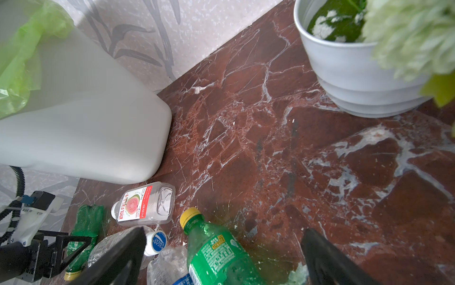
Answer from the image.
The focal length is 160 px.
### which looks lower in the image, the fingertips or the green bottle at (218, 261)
In the image, the green bottle at (218, 261) appears lower than the fingertips.

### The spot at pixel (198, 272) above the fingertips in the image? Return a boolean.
False.

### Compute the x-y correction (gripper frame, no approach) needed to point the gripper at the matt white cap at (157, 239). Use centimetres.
The alignment correction needed for the matt white cap at (157, 239) in the gripper's frame is 9.7 centimetres left and 14.6 centimetres down.

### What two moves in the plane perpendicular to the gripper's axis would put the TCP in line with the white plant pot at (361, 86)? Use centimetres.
Move the gripper 11.2 centimetres right and 6.8 centimetres up.

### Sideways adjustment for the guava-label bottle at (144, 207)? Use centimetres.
Should be 12.9 centimetres left.

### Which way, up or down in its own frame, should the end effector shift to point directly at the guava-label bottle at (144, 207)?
Shift down.

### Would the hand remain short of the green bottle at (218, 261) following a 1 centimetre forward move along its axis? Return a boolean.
True

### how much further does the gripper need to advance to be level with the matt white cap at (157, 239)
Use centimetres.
Roughly 9.8 centimetres ahead of the tips.

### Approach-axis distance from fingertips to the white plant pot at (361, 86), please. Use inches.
Around 2.7 inches to go.

